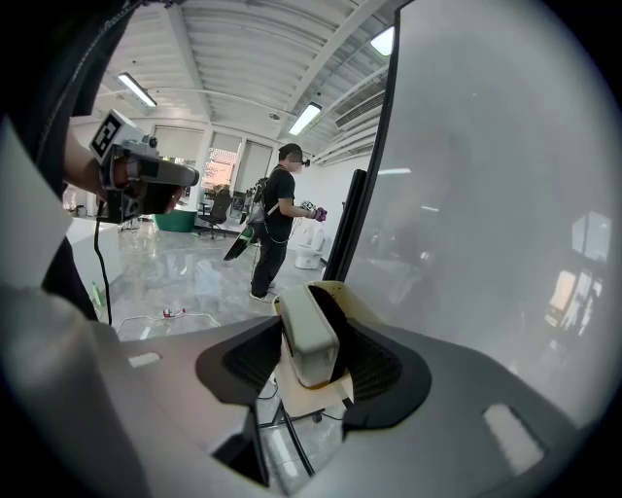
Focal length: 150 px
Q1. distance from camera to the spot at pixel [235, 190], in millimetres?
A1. 3719 millimetres.

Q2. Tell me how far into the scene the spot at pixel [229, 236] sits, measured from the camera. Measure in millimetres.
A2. 3551 millimetres.

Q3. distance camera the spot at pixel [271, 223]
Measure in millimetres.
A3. 1167 millimetres.

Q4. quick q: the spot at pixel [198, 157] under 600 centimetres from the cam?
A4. Yes.

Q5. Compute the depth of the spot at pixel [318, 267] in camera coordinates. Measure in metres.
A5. 2.880 metres.

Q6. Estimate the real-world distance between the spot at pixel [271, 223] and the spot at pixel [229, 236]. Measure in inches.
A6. 119.1 inches.

